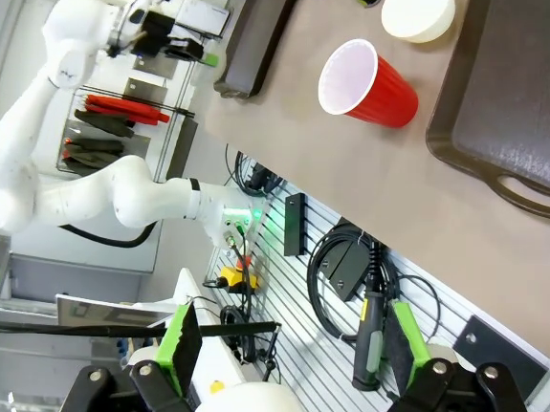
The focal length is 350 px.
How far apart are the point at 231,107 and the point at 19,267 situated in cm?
437.8

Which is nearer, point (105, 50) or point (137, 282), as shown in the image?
point (105, 50)

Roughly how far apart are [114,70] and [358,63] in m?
3.786

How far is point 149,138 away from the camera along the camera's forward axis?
12.711 ft

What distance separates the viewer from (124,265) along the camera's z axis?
437.0 cm

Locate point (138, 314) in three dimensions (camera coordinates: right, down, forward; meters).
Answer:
(-0.389, 0.307, 0.901)

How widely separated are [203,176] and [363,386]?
3.185 m

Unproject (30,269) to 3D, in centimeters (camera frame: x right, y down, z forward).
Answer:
(-323.4, 81.3, 373.4)

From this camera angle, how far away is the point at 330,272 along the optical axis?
696mm

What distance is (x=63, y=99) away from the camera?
126.50 inches

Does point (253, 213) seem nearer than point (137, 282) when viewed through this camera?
Yes

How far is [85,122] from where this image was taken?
3422 millimetres

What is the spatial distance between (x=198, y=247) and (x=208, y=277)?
2.321m

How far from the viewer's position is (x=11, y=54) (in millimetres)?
2689

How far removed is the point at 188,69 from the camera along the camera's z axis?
3772 mm

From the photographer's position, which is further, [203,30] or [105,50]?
[203,30]

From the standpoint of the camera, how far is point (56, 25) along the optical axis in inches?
18.06

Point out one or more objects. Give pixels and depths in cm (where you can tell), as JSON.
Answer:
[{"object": "red cup", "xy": [363, 79]}, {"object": "bowl", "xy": [418, 5], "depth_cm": 36.9}]
